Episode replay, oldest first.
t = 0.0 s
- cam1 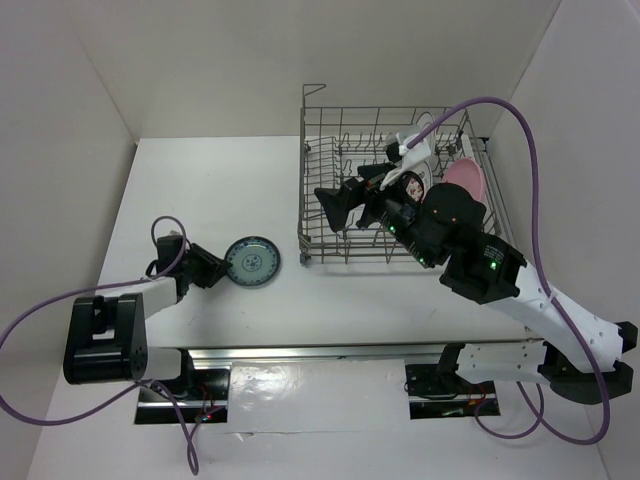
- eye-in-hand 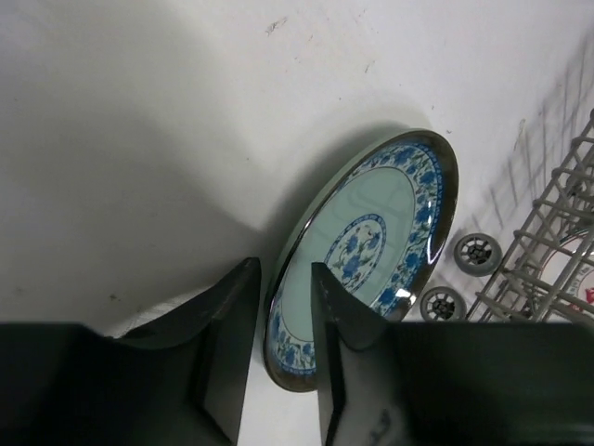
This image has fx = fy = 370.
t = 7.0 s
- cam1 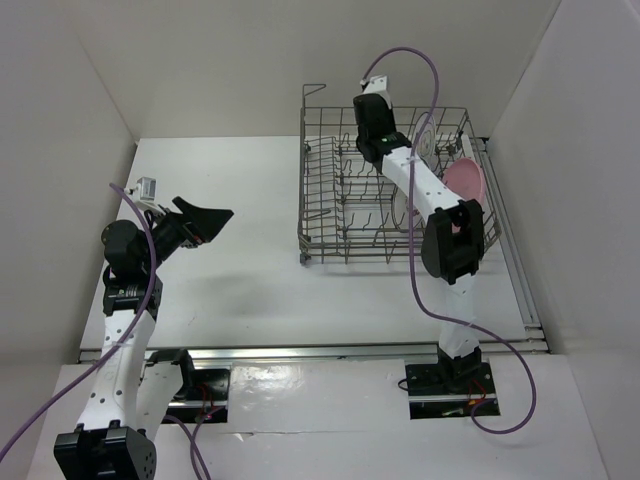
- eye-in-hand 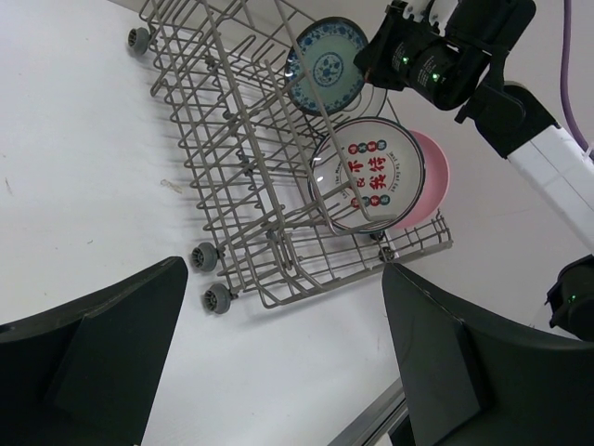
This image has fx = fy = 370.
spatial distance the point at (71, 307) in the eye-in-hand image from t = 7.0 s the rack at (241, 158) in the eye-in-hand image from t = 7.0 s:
48 centimeters
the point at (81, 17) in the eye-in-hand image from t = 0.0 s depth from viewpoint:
8 centimeters
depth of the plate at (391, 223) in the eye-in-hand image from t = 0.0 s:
20 centimeters
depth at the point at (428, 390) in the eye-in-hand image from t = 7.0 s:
10 centimeters
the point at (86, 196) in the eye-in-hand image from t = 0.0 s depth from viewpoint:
9 centimeters
